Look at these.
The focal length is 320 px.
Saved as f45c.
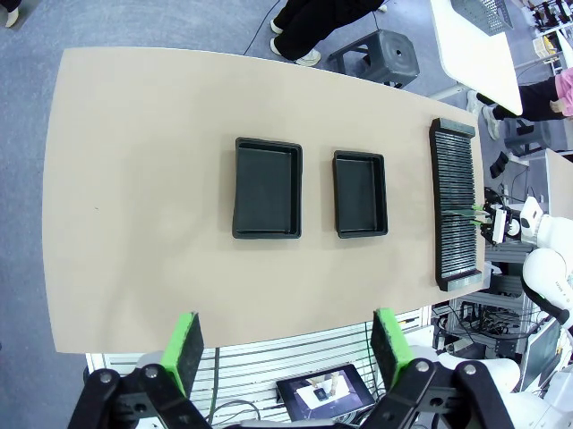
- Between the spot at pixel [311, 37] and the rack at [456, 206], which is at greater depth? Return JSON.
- {"answer": "spot at pixel [311, 37]"}
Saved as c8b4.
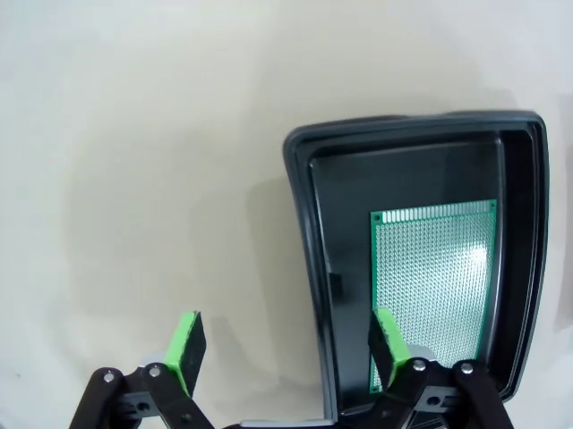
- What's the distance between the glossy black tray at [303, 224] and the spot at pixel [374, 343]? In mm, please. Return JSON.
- {"answer_mm": 61}
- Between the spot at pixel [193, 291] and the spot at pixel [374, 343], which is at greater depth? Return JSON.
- {"answer": "spot at pixel [193, 291]"}
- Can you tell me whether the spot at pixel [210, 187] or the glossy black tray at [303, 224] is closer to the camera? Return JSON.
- {"answer": "glossy black tray at [303, 224]"}
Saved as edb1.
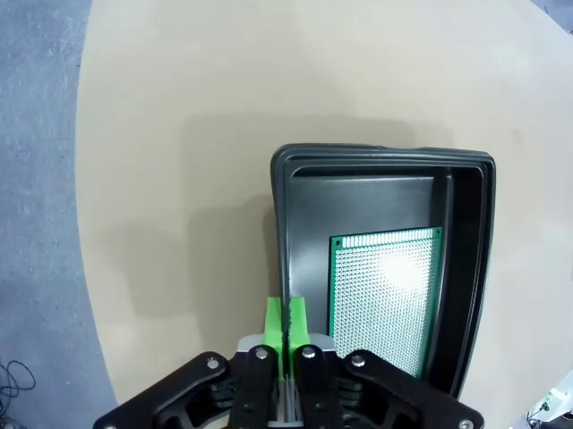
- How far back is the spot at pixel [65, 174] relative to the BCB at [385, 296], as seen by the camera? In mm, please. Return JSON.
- {"answer_mm": 667}
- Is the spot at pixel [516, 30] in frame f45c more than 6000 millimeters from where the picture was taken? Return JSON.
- {"answer": false}
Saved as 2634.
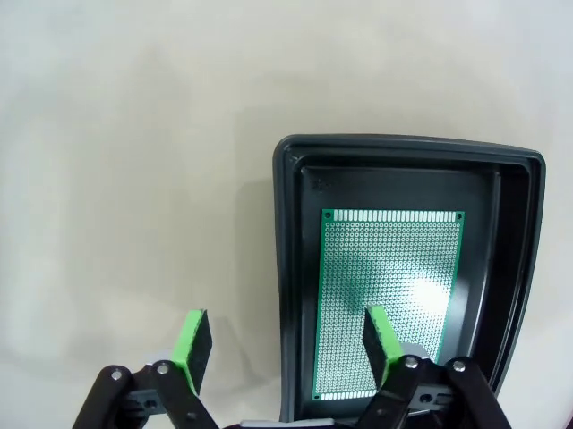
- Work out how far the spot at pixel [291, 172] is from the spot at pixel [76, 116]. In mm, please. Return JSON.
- {"answer_mm": 126}
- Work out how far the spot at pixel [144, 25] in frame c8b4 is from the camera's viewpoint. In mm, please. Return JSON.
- {"answer_mm": 135}
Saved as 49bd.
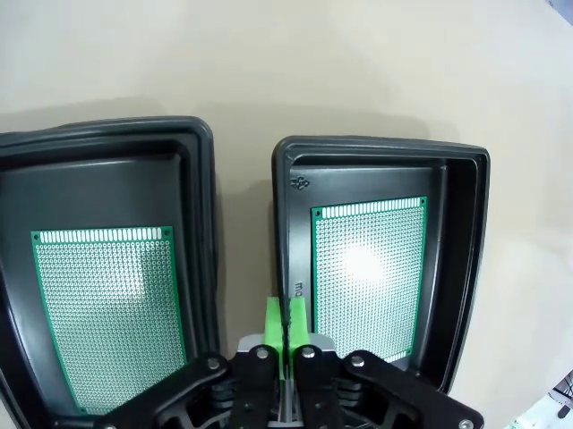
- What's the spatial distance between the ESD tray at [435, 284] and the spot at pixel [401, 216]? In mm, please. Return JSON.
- {"answer_mm": 56}
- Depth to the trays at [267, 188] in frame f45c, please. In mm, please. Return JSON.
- {"answer_mm": 641}
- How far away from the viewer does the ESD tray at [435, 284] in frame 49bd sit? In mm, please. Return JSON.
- {"answer_mm": 188}
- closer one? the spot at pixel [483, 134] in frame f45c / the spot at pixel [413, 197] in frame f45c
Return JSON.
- {"answer": "spot at pixel [413, 197] in frame f45c"}
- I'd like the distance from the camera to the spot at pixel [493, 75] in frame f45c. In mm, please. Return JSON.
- {"answer_mm": 1031}
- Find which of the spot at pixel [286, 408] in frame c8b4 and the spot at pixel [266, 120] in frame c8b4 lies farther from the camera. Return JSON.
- {"answer": "spot at pixel [286, 408] in frame c8b4"}
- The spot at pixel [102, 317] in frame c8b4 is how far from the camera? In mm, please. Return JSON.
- {"answer_mm": 168}
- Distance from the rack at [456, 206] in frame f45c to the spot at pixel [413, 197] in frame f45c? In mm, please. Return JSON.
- {"answer_mm": 166}
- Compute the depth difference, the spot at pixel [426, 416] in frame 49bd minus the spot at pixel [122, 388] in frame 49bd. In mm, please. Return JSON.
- {"answer_mm": -85}
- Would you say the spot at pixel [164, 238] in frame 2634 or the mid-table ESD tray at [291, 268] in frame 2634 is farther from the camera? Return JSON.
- {"answer": "spot at pixel [164, 238] in frame 2634"}
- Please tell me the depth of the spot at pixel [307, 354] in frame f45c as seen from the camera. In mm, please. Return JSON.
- {"answer_mm": 829}
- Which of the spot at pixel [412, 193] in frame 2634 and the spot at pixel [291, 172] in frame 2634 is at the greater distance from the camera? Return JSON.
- {"answer": "spot at pixel [412, 193] in frame 2634"}
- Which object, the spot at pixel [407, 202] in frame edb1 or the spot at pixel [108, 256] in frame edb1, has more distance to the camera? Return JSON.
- {"answer": "spot at pixel [407, 202] in frame edb1"}
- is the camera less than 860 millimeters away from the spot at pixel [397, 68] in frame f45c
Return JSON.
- {"answer": false}
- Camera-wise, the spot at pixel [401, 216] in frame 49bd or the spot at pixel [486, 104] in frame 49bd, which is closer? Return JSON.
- {"answer": "spot at pixel [401, 216] in frame 49bd"}
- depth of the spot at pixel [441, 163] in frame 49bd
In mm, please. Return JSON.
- {"answer_mm": 170}
